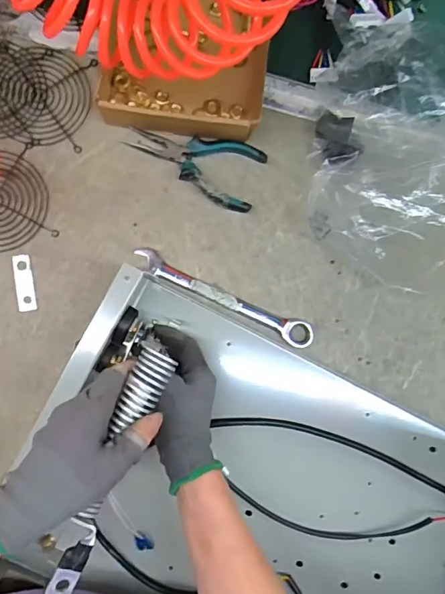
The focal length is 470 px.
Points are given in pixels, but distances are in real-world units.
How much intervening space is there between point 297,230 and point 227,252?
86 mm

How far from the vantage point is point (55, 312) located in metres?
0.522

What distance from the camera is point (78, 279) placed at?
1.732 feet

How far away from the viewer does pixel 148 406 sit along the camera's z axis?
1.276 ft

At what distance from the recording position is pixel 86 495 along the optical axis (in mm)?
336

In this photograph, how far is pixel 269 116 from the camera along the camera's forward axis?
1.874 feet

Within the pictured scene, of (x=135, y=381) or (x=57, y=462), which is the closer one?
(x=57, y=462)

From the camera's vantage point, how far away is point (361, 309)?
554mm

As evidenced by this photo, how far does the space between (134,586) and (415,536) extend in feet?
1.017

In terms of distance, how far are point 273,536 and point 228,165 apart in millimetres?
416

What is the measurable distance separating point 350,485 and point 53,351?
36.2 cm

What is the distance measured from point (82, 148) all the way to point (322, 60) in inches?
11.98

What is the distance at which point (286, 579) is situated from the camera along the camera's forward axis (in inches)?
19.61

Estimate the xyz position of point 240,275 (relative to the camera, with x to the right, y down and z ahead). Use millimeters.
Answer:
(20, -25, 544)

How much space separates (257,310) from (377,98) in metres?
0.290

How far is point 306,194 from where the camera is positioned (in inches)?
21.67

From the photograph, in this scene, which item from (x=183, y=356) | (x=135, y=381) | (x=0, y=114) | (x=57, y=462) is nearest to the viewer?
(x=57, y=462)

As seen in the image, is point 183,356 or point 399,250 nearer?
point 183,356

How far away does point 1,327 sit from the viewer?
0.515 m

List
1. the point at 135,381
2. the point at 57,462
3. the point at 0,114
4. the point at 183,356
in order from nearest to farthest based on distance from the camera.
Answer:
the point at 57,462 → the point at 135,381 → the point at 183,356 → the point at 0,114

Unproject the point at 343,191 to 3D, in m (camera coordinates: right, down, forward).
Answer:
(0.142, -0.124, 0.555)

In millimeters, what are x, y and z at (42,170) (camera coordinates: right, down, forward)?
(-203, -142, 532)
